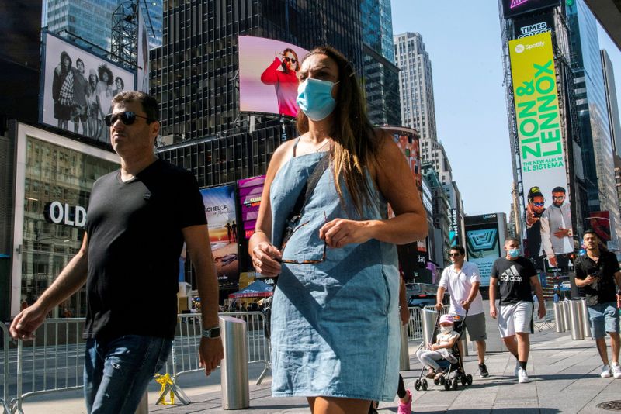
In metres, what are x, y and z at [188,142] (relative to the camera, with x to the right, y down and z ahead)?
(-15.20, -8.06, 77.19)

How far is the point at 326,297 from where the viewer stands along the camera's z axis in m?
2.05

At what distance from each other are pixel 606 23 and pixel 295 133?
65.6 metres

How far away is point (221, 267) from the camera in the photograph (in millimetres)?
61031

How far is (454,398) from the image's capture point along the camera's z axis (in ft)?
22.9

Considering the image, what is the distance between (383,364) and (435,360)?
6.22 m

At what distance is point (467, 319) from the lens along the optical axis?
945cm

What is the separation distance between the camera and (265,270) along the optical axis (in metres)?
2.13

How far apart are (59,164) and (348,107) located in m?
34.0

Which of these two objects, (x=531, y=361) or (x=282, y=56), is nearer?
(x=531, y=361)

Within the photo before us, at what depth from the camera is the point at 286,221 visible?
226 centimetres

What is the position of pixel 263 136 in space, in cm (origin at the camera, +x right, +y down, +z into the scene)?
(-522, -781, 6906)

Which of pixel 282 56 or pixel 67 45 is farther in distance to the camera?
pixel 282 56

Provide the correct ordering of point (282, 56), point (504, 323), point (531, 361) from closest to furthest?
point (504, 323), point (531, 361), point (282, 56)

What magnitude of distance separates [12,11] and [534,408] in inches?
1288

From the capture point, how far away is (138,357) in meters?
2.35

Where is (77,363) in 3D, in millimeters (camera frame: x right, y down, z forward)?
(-2693, 1815, 7168)

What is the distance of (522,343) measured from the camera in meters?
8.02

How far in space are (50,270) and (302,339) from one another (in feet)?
108

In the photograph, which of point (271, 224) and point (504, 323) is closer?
point (271, 224)

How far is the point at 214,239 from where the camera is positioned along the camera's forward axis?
62.0m

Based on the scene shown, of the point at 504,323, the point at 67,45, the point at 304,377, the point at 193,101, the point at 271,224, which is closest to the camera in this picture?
the point at 304,377

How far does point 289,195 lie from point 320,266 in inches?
12.4
